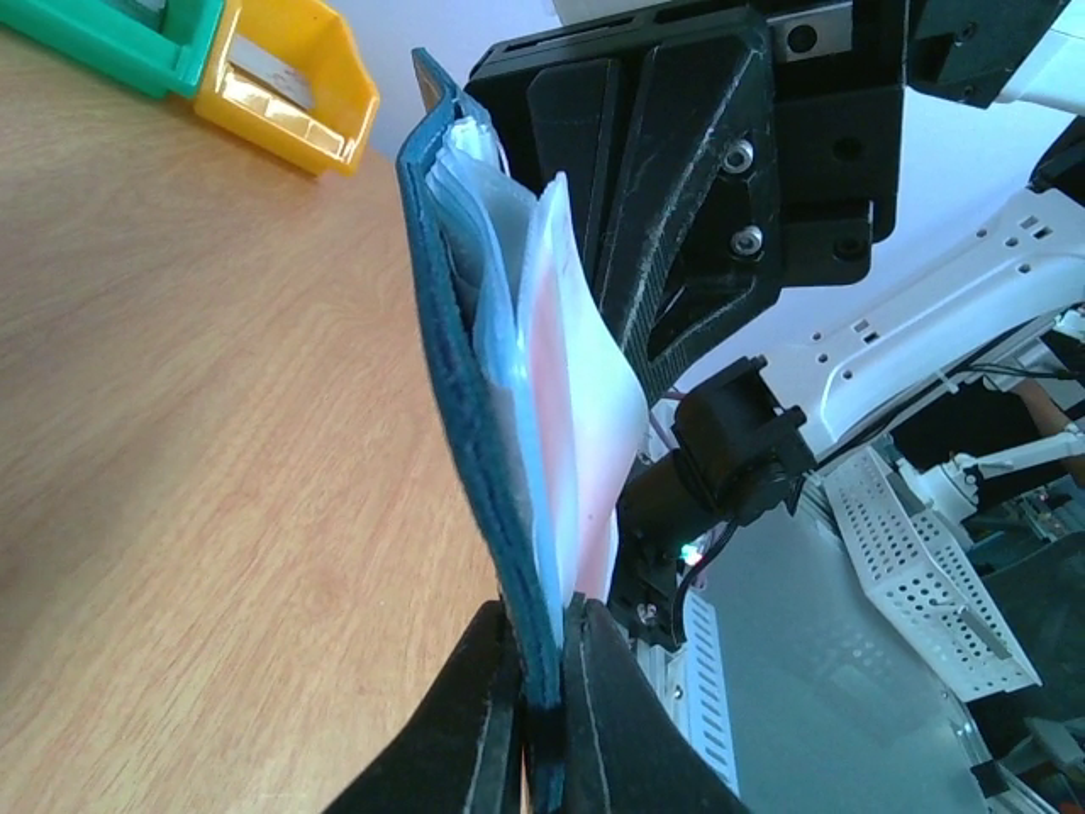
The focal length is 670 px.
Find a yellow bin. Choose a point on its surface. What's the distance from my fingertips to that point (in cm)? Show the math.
Where the fingertips would meet: pixel (541, 637), depth: about 9.5 cm
Yellow bin: pixel (317, 139), depth: about 48.8 cm
Forward = object depth - fingertip depth = 48.8 - 9.5 = 39.3 cm
Right of the fingertips: about -16.3 cm
Down from the fingertips: about -22.8 cm
Total distance = sqrt(forward^2 + right^2 + down^2) = sqrt(39.3^2 + (-16.3)^2 + (-22.8)^2) = 48.3 cm
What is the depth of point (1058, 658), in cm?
162.4
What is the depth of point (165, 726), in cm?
21.6
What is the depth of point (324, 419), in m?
0.361
